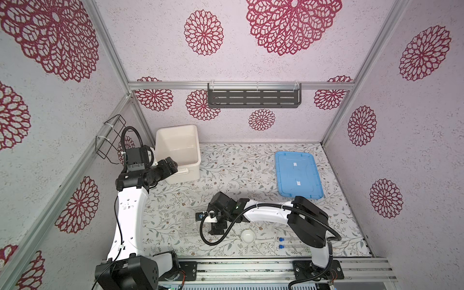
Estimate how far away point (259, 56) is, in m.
0.856
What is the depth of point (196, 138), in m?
1.035
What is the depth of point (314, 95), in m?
1.020
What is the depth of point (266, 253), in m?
0.804
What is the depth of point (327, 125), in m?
1.176
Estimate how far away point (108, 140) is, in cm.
76.6
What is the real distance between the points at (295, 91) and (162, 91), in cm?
72.4
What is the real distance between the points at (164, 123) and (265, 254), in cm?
94.3
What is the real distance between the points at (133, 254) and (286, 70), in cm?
97.7
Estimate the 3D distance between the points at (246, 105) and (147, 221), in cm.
78.3
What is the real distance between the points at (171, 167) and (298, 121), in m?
0.857
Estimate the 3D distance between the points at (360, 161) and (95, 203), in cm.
127.9
